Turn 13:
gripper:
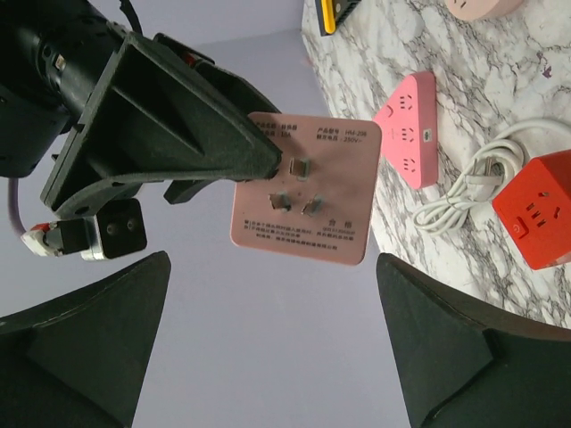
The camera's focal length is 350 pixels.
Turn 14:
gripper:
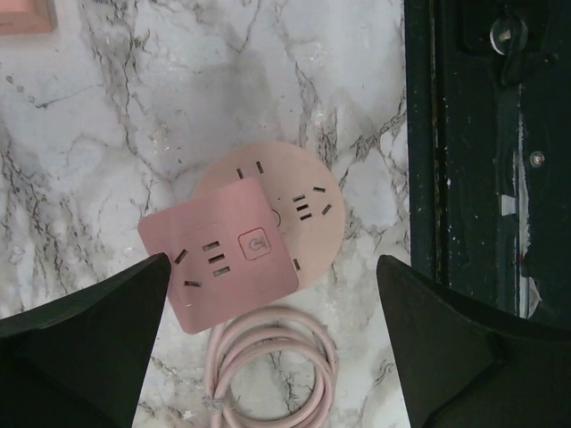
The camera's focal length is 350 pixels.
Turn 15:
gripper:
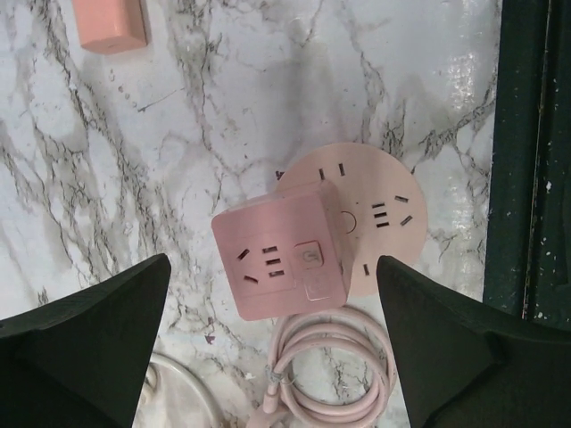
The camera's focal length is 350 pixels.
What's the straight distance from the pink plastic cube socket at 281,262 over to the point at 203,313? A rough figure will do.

Best guess: 15 centimeters.

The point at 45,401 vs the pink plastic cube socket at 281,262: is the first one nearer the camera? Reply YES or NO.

YES

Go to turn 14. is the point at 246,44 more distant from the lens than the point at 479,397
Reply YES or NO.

YES

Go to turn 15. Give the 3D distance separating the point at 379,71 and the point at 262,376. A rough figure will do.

It comes to 25 centimeters.

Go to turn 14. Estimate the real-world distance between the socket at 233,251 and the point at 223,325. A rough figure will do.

Approximately 11 centimeters.

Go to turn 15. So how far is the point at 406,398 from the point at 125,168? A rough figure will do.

It comes to 26 centimeters.

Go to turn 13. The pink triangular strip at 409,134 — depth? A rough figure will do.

Roughly 46 centimeters.

